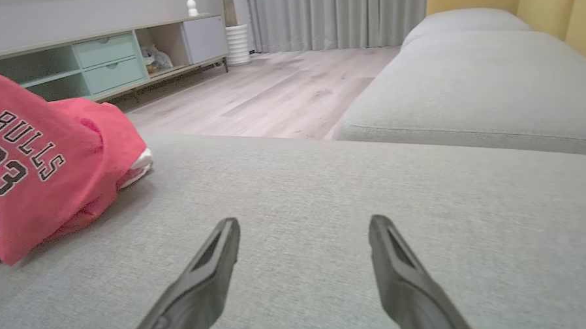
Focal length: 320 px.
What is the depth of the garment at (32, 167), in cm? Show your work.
Physical size ≈ 14.4 cm
Edges: (7, 263), (50, 102)
Size in pixels = √((50 − 7)² + (263 − 102)²) = 167 px
Distance = focal length × physical size / size in pixels = 320 × 14.4 / 167 = 27.6 cm
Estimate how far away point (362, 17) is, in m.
3.239
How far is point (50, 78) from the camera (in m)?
1.738
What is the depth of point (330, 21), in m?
3.375
